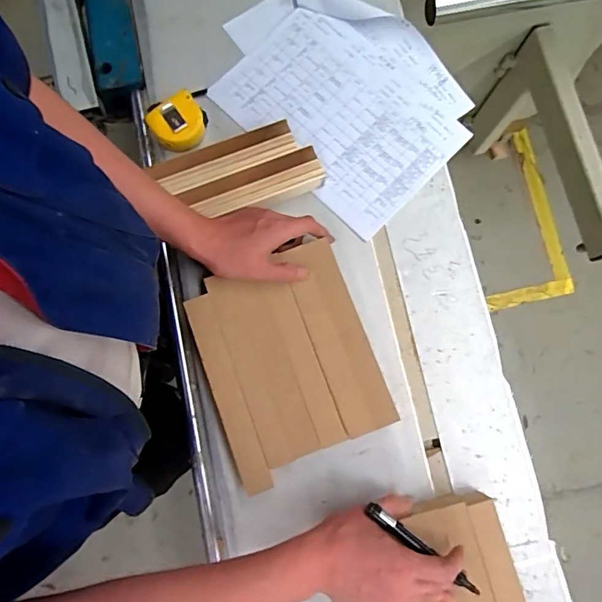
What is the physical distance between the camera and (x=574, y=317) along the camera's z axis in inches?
58.73

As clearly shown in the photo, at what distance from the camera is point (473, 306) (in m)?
0.60

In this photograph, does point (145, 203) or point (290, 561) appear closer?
point (290, 561)

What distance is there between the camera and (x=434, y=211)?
0.62m

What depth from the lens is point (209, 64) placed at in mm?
688

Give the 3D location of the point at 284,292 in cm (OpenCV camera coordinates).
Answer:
(-1.9, -1.0, 55.2)

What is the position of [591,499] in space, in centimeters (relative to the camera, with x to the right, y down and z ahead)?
(85.0, 58.1, 139.6)

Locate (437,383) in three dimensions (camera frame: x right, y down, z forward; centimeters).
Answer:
(16.6, 10.0, 57.9)

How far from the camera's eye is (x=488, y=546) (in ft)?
1.68

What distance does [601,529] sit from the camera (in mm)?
1387

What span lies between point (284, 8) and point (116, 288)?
0.52 meters

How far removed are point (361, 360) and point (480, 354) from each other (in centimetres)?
15.9

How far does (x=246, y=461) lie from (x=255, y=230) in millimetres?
254

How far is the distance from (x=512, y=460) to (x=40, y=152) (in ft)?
1.85

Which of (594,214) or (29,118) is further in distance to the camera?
(594,214)

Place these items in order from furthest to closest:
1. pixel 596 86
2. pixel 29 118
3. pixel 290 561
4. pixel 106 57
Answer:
1. pixel 596 86
2. pixel 106 57
3. pixel 290 561
4. pixel 29 118

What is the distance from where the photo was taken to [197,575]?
0.39m

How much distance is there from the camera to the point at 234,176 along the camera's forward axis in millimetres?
597

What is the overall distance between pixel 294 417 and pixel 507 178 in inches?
54.25

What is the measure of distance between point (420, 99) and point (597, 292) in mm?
1156

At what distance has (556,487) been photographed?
1393 millimetres

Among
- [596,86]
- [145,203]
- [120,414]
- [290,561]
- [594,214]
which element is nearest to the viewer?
[120,414]

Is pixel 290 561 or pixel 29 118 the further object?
pixel 290 561
